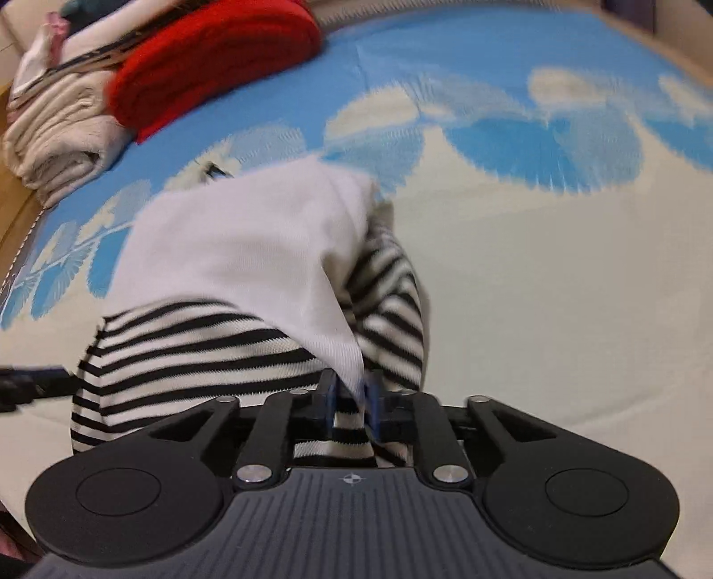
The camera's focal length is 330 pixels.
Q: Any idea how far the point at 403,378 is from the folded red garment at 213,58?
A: 811 millimeters
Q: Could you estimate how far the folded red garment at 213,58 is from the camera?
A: 579 millimeters
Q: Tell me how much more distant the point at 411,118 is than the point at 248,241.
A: 166 millimeters
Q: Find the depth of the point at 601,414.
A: 156 millimeters
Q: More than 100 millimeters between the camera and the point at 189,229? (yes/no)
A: Yes
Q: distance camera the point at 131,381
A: 190 millimeters
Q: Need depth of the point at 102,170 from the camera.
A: 703 millimeters
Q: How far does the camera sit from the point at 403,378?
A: 195 millimeters
